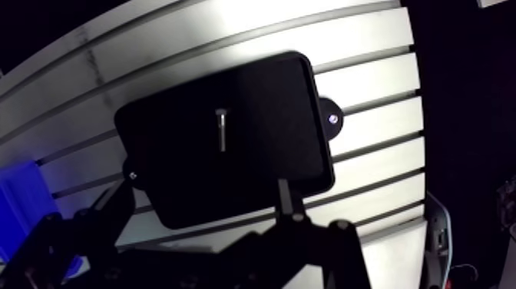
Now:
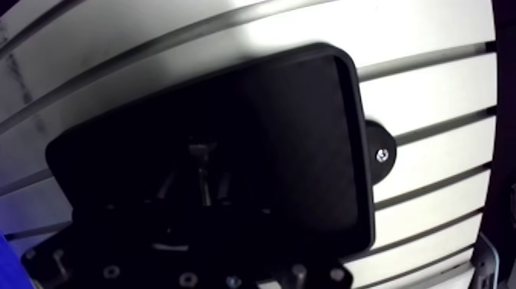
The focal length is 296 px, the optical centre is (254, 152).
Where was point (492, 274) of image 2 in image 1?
[445, 229]
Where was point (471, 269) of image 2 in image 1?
[424, 222]
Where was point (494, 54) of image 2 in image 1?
[414, 53]
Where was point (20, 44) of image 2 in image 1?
[97, 44]
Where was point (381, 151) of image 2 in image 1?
[332, 116]
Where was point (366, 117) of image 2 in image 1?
[320, 95]
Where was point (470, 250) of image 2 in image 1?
[421, 205]
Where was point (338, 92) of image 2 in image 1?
[303, 79]
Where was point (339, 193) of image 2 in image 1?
[307, 145]
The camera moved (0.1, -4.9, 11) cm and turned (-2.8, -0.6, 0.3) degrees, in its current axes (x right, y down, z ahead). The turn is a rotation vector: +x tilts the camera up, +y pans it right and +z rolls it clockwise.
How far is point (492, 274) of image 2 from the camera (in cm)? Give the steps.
Same point in image 1: (445, 229)
Lens distortion: too large to triangulate
Estimated depth ≈ 23.6 cm
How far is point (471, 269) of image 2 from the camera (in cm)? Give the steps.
Same point in image 1: (424, 222)
Lens distortion: too large to triangulate
Estimated depth ≈ 23.4 cm
